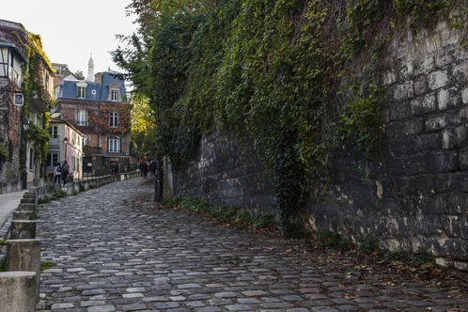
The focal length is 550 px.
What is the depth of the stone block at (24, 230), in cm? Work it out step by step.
Edges: (10, 229), (36, 229)
Real size ≈ 28.1 cm
Size in pixels = 36 - 10 = 26 px
Distance from the camera = focal length × real size / size in pixels = 550 × 28.1 / 26 = 594.4 cm
